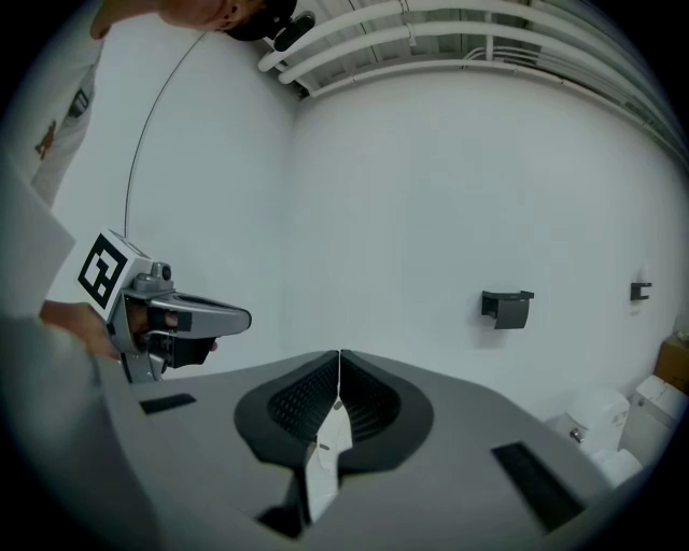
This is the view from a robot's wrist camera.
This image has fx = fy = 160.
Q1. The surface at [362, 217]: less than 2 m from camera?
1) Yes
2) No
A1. 1) Yes

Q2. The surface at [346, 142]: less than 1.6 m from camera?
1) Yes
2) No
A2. 1) Yes

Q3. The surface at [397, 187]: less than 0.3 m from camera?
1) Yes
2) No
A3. 2) No

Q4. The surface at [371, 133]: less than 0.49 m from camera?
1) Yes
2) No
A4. 2) No

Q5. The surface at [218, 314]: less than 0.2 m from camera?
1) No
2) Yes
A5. 2) Yes

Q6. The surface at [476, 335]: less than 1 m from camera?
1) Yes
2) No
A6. 1) Yes

